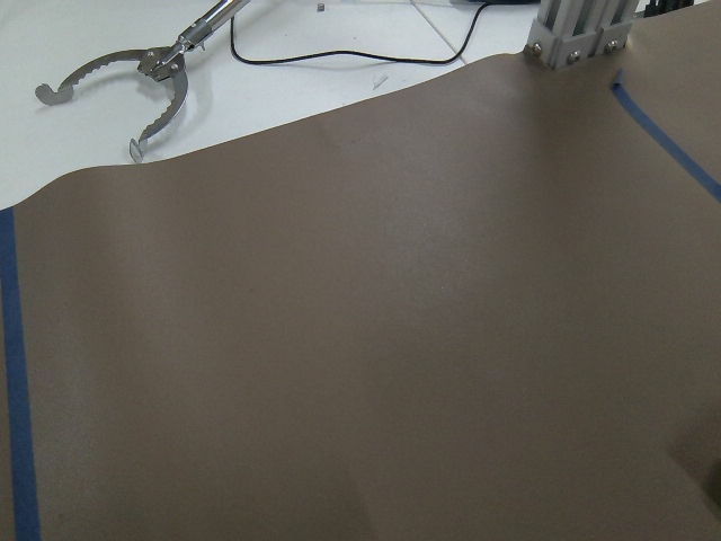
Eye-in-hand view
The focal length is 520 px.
Q: Tell me how far into the scene pixel (305, 500) sits, measured from the camera. Give it in centimeters. A rough figure will do.
A: ~22cm.
Q: Camera distance of pixel (154, 247) in centimeters? A rough figure will do.
A: ~30cm.
Q: Could you check which is nearer to the camera, pixel (608, 144) or pixel (250, 390)?
A: Pixel (250, 390).
Q: closer one? pixel (34, 388) / pixel (39, 524)
A: Pixel (39, 524).
Q: What's the depth of pixel (570, 300) in this frame in centimeters? A rough figure will do.
A: ~27cm.
Q: what is distance between pixel (608, 144) and pixel (34, 388)
Give it in centimeters. A rough figure will do.
A: ~36cm.
